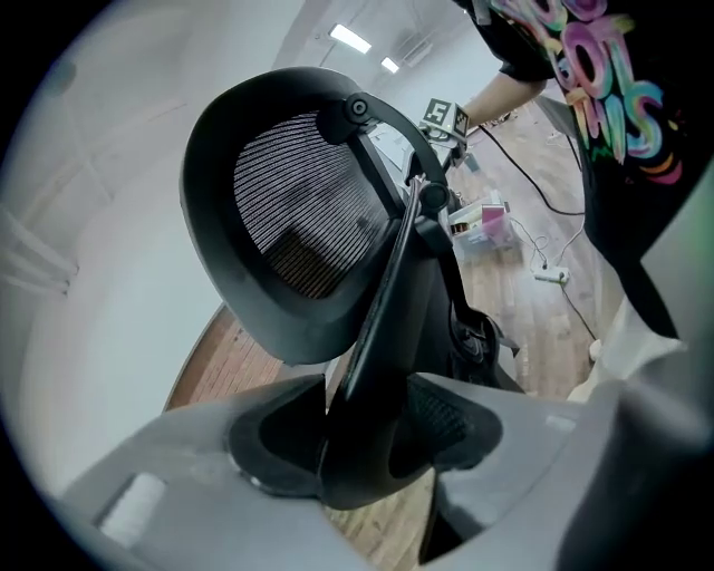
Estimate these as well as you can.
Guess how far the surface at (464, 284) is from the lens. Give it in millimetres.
Looks like 1233 mm.
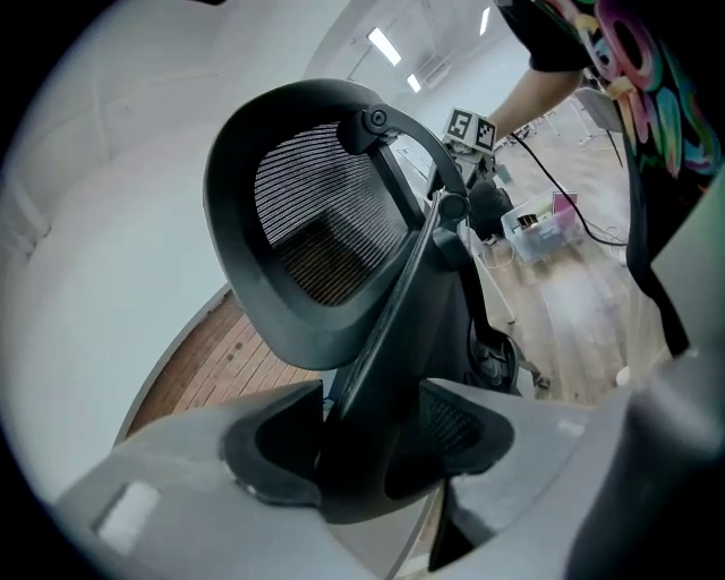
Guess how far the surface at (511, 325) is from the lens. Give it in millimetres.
Looks like 874 mm.
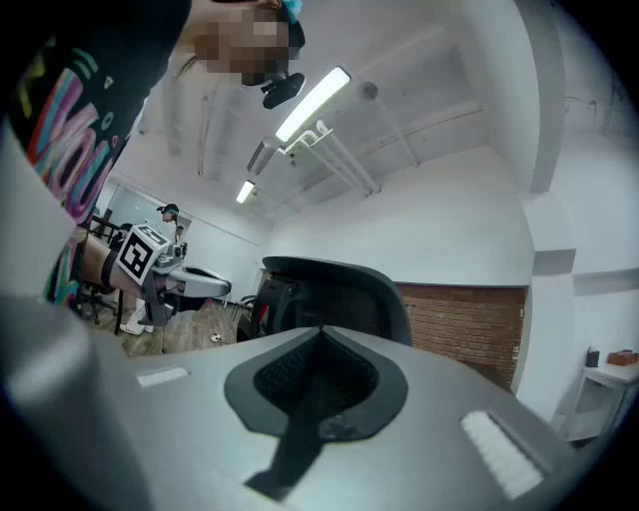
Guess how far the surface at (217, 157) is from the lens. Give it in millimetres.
Looks like 2713 mm.
